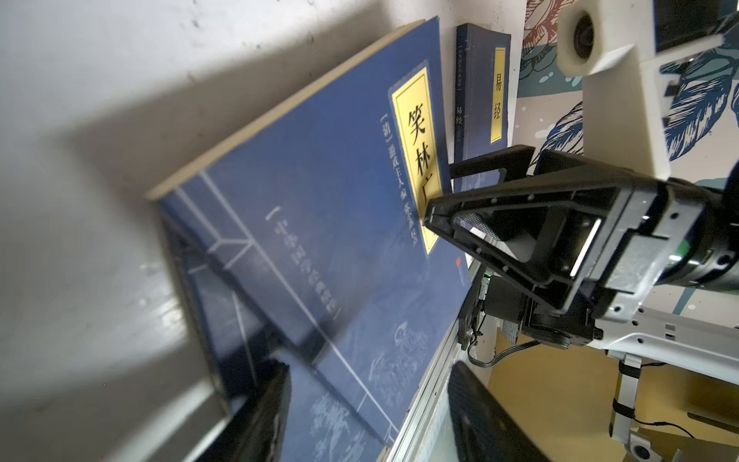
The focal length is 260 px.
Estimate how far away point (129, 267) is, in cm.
6.3
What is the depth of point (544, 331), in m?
0.351
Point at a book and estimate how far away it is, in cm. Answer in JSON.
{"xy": [483, 47], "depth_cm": 23.9}
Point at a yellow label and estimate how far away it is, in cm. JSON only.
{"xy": [412, 97], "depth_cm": 11.5}
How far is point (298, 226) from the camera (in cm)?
7.9
